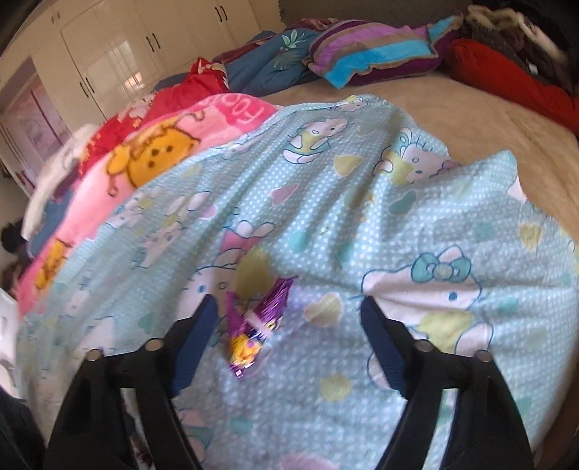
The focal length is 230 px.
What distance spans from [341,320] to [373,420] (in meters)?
0.072

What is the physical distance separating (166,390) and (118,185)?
429 millimetres

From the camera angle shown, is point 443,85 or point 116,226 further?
point 443,85

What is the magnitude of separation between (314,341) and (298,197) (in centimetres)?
13.2

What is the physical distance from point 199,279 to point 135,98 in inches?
99.35

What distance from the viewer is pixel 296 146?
0.270 meters

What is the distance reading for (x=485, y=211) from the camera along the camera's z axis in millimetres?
143

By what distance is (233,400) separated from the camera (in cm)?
12.4

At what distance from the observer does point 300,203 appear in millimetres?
212

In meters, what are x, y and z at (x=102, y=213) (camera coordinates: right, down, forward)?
(-0.367, -0.044, 0.338)

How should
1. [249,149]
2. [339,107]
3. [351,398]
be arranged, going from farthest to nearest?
[339,107], [249,149], [351,398]

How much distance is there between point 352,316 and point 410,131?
8.32 inches

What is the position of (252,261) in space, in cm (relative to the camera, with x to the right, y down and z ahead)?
(-3.0, 2.2, 18.4)

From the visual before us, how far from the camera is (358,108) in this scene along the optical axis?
0.343 metres

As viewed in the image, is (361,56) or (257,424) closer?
(257,424)

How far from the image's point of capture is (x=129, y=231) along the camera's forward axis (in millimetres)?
296

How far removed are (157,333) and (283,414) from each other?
5.17 inches

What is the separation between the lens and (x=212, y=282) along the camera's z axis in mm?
186

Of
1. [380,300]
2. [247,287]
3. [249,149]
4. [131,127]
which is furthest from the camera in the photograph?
[131,127]

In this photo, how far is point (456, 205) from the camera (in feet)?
0.502

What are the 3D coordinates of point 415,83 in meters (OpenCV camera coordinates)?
(0.302, -0.368, 0.403)

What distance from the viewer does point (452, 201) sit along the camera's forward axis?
0.154 metres

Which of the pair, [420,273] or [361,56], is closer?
[420,273]
